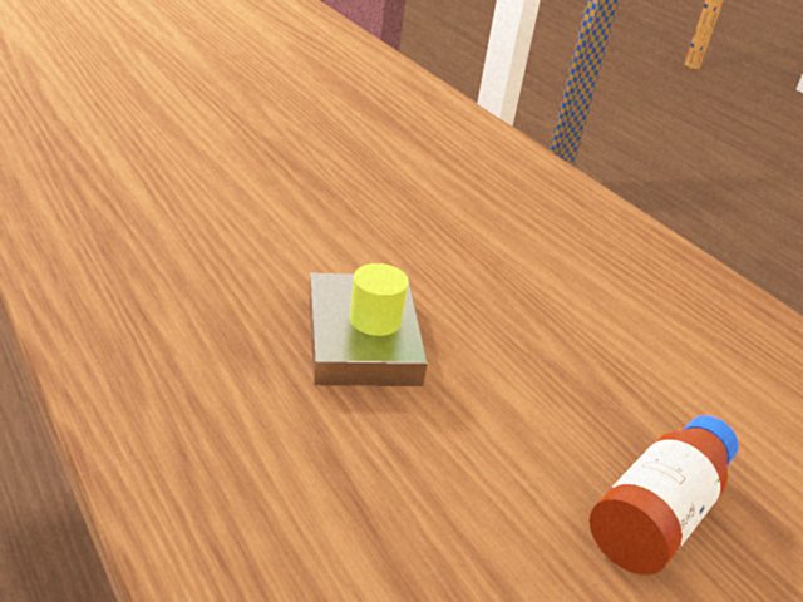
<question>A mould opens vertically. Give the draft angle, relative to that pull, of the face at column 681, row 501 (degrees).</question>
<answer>57°</answer>
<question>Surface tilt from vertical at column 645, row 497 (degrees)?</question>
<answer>85°</answer>
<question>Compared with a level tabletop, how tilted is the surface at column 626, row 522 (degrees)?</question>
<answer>90°</answer>
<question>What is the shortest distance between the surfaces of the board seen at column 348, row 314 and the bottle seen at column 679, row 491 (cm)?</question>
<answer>13cm</answer>
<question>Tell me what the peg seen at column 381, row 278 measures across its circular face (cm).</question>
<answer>3cm</answer>
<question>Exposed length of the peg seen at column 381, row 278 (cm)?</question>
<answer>3cm</answer>
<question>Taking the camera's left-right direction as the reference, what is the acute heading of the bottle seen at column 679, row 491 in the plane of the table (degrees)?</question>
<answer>48°</answer>
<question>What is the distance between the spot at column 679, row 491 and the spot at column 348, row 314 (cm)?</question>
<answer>23cm</answer>
